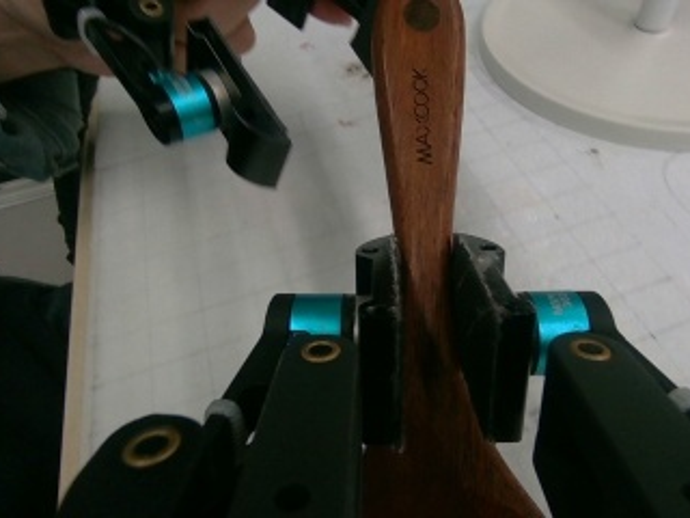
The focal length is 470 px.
Input: I'd like the distance from the camera to pixel (7, 255). Answer in mm.
Output: 1162 mm
Input: I'd like the distance from the camera to pixel (294, 471). Answer in mm.
Output: 47 mm
Input: I'd like the distance from the camera to pixel (647, 65). Answer in mm.
Output: 256 mm
Input: I'd like the distance from the camera to pixel (9, 318). Answer in mm.
Output: 295 mm
Input: I'd like the distance from the camera to pixel (83, 344). Answer in mm.
Output: 209 mm
Input: I'd like the distance from the camera to pixel (52, 147). Answer in mm.
Output: 270 mm
Input: Any idea how far pixel (9, 318) is from pixel (7, 255) (mm)?
Output: 1053 mm
